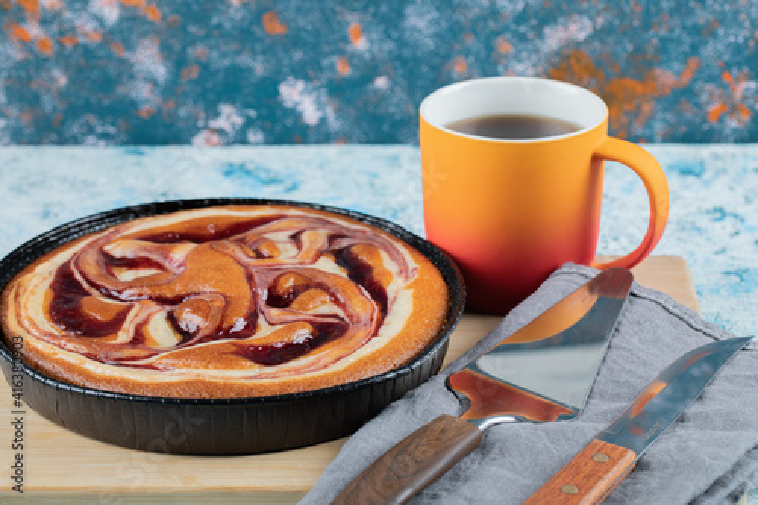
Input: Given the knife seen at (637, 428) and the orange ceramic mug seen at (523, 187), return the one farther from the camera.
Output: The orange ceramic mug.
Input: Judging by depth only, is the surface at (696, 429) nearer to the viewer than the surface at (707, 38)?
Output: Yep.
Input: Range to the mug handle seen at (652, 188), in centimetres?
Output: 63.2 cm.
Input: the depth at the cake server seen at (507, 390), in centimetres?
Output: 57.4 cm.
